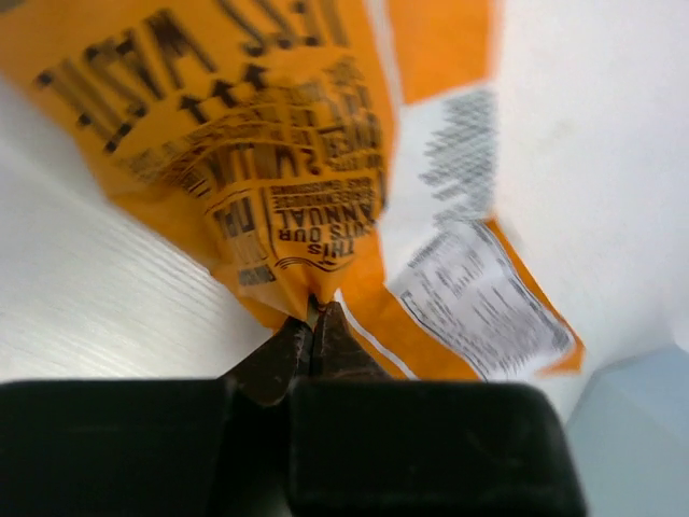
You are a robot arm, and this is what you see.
The depth at the spot at (434, 53) is 16 centimeters.
Along the camera's viewing axis, the spot at (90, 281) is 16 centimeters out.
Going straight from the spot at (526, 223) to the spot at (90, 281) covers 22 centimeters.
The distance between the camera and the spot at (109, 290) comes out to 17 centimeters.
Weighing the spot at (123, 411) against the spot at (122, 273) for camera distance, the nearer is the spot at (123, 411).
